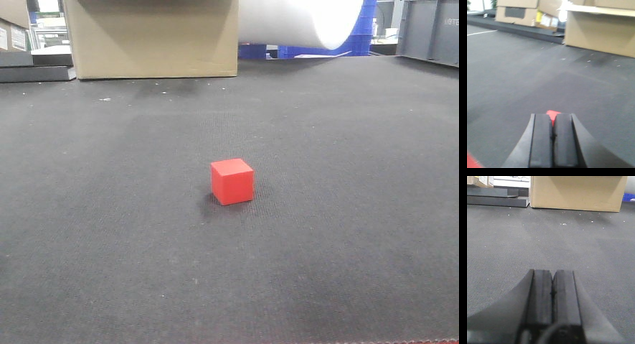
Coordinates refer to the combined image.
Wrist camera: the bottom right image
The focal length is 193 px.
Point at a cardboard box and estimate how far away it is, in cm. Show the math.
Pixel: (578, 183)
Endpoints: (530, 184), (625, 184)
Size in the image = 625 - 530 = 95 px
True size: about 45.0 cm
Distance from the camera = focal length * true size / size in the image = 193 * 45.0 / 95 = 91.4 cm
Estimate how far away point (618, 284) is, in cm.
37.8
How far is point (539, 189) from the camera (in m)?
0.882
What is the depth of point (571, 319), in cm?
7.4
